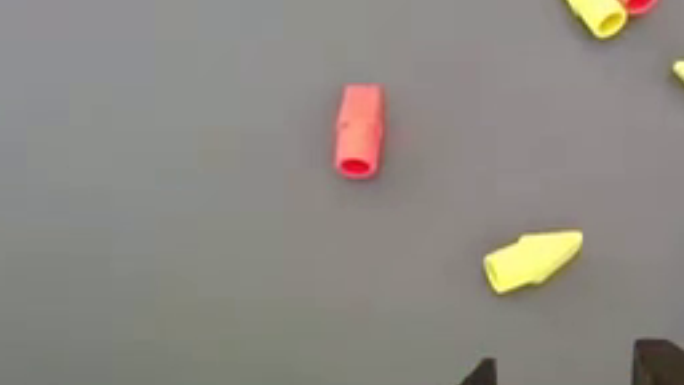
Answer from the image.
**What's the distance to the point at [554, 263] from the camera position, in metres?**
It's roughly 0.211 metres from the lens.

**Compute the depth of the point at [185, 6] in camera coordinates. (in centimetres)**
That's 24.2 centimetres.

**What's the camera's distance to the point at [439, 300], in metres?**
About 0.220 metres from the camera.

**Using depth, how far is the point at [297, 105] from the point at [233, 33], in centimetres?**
Around 2.7 centimetres, point to point.

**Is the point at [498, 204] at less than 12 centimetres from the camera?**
No

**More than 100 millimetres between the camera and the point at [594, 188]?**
Yes

